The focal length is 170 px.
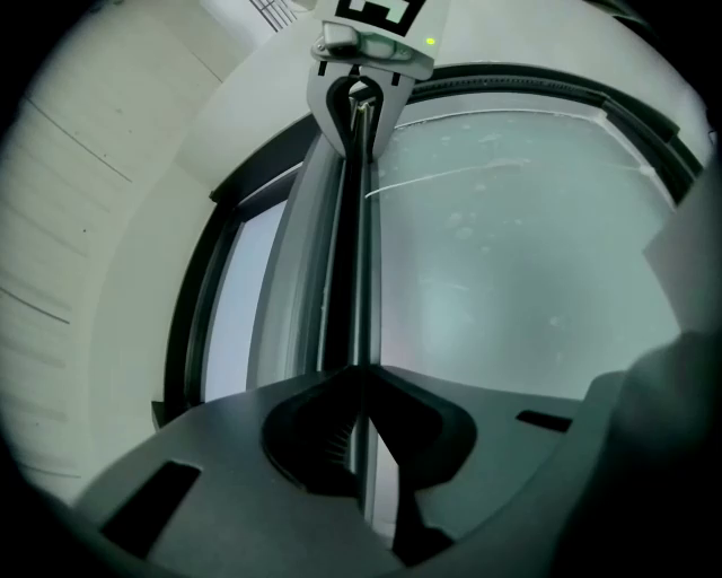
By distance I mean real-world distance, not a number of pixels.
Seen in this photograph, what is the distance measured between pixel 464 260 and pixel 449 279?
3.0 centimetres

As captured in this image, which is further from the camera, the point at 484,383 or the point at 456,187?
the point at 456,187

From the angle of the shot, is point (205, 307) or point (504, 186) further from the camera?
point (205, 307)

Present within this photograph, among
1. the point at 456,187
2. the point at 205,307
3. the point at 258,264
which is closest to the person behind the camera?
the point at 456,187

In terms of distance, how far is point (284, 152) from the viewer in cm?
45.4

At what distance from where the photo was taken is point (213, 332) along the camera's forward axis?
0.412 meters

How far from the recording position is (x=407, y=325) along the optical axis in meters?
0.183

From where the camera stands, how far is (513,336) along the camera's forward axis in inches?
5.28

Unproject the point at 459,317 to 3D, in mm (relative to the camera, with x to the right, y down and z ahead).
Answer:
(102, 33, 164)

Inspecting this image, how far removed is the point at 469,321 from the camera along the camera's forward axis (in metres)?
0.158

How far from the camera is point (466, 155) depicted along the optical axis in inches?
8.93

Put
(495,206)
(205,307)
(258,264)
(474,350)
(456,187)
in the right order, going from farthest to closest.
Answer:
1. (205,307)
2. (258,264)
3. (456,187)
4. (495,206)
5. (474,350)

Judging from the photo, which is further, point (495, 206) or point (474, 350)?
point (495, 206)

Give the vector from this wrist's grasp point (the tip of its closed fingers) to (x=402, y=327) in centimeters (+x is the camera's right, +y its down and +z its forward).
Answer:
(3.7, -0.7, 7.5)

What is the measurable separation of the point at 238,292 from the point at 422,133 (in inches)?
23.83

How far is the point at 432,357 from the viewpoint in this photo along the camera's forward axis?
16.2cm

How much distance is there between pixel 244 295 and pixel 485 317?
0.496 metres

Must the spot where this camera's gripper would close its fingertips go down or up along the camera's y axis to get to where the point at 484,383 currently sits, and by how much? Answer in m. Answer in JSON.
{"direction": "down", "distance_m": 0.041}

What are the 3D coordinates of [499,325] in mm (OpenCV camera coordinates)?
(139, 40, 144)

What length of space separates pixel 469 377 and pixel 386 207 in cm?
25.3

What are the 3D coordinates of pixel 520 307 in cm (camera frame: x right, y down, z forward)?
(16.5, 2.2, 13.9)

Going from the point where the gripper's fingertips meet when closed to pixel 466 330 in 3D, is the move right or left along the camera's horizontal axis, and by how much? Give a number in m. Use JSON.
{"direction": "right", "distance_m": 0.099}

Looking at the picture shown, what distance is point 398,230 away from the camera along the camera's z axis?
0.229m

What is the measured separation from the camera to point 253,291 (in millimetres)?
376

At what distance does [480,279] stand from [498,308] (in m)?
0.037

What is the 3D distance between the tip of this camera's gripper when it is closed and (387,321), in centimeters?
8.8
